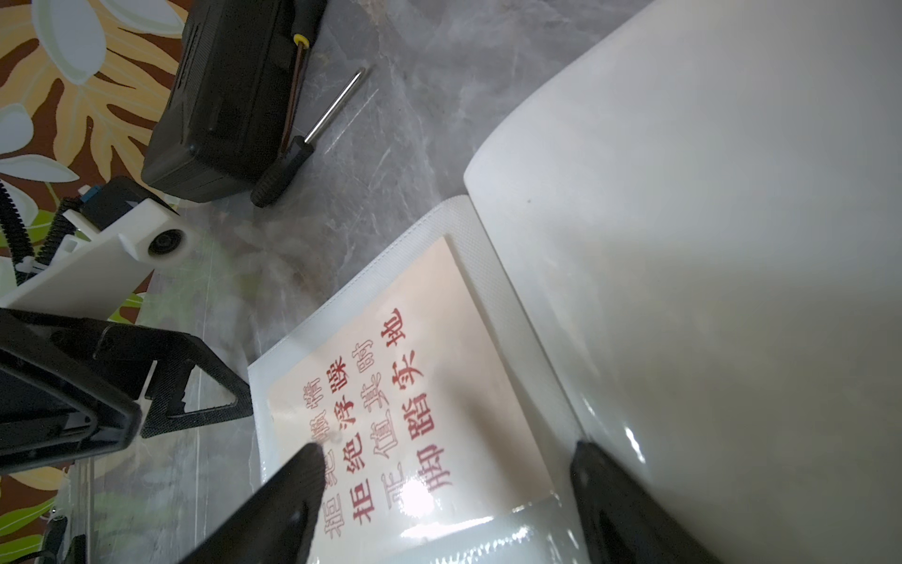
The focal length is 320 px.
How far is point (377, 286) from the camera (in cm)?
13.9
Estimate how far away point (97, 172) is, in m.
0.457
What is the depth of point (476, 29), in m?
0.131
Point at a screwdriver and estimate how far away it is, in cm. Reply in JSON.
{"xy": [283, 169], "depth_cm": 20.6}
